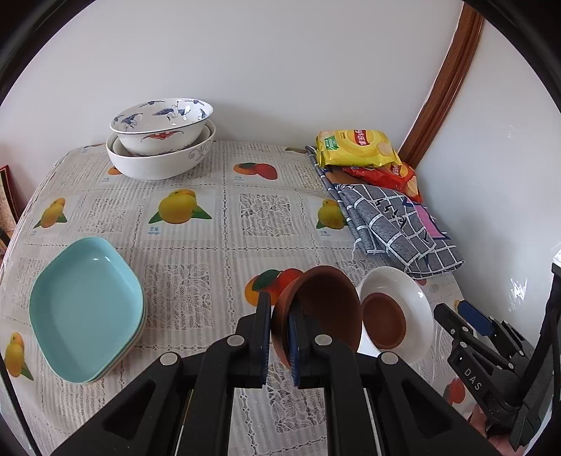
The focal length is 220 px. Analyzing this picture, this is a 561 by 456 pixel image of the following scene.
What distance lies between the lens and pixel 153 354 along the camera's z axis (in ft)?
0.549

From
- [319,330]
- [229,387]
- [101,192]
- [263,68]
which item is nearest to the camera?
[229,387]

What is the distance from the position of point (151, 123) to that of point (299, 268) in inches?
15.14

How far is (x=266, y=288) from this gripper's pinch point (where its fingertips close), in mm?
120

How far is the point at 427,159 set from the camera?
523mm

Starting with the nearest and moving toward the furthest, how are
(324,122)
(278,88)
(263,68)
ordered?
(263,68), (278,88), (324,122)

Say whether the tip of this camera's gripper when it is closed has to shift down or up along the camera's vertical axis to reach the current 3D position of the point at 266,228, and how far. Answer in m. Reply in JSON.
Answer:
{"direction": "up", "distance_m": 0.057}

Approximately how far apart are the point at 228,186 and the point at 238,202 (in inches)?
1.62

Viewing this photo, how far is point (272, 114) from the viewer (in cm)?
42.8

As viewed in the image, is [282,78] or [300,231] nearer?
[300,231]

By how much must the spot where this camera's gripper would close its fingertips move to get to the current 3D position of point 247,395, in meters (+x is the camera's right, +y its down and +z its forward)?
(-0.028, 0.110, 0.040)

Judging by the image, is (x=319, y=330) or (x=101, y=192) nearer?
(x=319, y=330)

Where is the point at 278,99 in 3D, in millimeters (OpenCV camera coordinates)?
(3, -322, 403)

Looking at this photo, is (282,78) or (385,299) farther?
(282,78)

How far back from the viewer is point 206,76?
0.324 meters

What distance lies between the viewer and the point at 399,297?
0.804ft

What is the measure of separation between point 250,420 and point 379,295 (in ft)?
0.667

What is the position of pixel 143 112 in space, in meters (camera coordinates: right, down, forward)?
(-0.257, -0.253, 0.297)

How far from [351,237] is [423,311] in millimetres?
169

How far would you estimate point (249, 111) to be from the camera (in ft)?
1.346

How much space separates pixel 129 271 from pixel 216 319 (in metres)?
0.103

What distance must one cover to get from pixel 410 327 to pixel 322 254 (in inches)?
6.37

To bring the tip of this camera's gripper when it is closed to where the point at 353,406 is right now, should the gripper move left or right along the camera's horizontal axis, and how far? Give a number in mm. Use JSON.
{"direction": "right", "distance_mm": 21}

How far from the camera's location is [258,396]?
0.173 m

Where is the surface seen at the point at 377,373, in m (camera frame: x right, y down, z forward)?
(0.036, 0.046, 0.061)

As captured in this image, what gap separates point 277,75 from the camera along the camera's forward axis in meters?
0.358

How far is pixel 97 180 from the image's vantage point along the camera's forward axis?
0.893 ft
